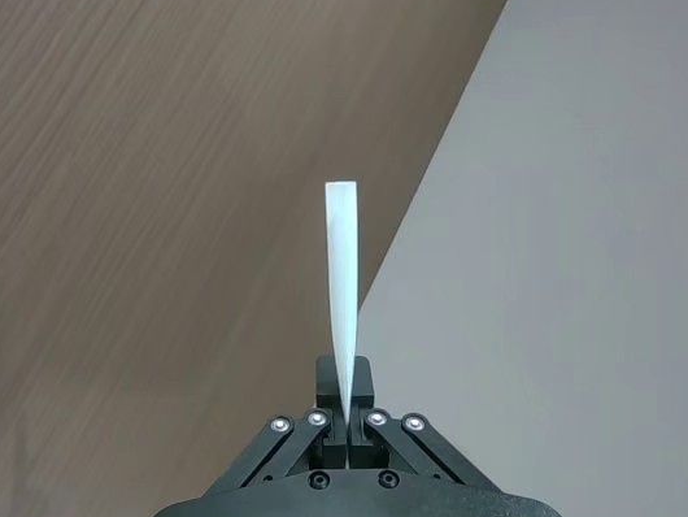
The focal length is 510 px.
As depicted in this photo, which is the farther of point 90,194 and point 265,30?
point 265,30

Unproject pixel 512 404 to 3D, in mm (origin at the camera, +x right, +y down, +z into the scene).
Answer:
(206, 180, 634)

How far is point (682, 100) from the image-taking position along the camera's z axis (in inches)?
25.72

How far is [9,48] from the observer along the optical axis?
0.766 feet

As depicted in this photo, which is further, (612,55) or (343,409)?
(612,55)

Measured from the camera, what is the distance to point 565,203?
2.246 ft

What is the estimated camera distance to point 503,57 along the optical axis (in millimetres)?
786

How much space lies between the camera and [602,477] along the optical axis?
0.574 m

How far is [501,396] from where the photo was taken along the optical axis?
25.25 inches

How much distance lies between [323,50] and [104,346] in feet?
1.003

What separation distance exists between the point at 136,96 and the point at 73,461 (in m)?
0.277

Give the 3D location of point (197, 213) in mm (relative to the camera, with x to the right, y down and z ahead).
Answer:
(-113, -35, 392)

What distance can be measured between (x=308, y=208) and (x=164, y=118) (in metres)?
0.226

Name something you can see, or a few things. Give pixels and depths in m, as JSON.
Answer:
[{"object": "straw", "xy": [340, 285], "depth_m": 0.158}]

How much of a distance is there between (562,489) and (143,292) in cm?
50.8

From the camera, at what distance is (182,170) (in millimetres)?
361

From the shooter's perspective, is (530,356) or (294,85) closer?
(294,85)

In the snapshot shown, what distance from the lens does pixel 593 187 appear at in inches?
26.55
